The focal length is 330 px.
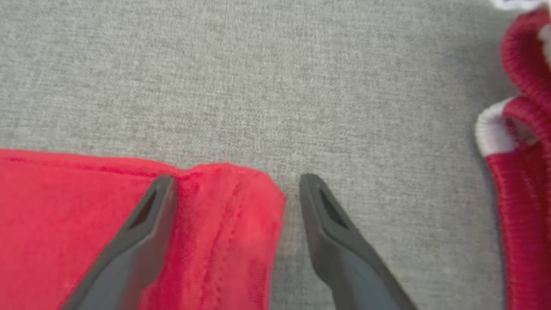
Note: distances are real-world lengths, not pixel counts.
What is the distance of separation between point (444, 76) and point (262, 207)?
8.9cm

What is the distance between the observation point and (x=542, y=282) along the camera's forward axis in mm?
106

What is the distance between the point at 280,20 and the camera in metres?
0.132

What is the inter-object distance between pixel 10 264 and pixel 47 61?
70 mm

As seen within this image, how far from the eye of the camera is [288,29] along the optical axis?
0.431 ft

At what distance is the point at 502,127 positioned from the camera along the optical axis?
0.120m

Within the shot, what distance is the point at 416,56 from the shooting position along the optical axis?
13.7cm

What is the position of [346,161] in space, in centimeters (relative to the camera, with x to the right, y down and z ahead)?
(2.3, 0.2, 11.5)

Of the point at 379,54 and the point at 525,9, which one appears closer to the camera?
the point at 525,9

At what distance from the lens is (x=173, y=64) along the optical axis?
116 millimetres

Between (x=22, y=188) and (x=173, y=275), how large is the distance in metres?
0.056

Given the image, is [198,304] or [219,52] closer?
[198,304]

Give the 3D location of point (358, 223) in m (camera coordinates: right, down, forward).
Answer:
(0.025, 0.022, 0.109)

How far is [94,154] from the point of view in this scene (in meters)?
0.099

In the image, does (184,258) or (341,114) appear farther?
(341,114)

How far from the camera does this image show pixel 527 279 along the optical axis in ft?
0.354

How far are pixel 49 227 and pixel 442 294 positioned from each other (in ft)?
0.398

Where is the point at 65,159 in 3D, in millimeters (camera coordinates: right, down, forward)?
(-67, 1, 96)

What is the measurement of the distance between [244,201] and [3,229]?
0.074 metres

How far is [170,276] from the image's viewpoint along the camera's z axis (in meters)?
0.091
